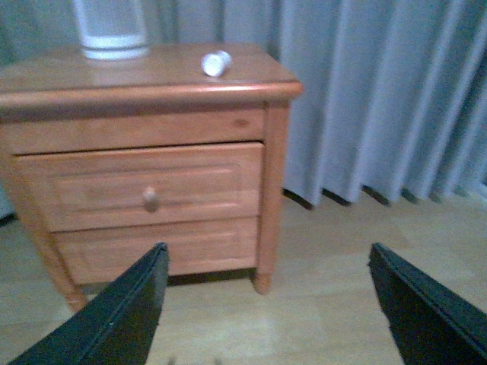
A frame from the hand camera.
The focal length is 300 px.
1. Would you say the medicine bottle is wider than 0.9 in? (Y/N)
Y
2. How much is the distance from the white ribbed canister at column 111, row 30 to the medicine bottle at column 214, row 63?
around 10.5 in
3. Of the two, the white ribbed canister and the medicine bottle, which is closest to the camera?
the medicine bottle
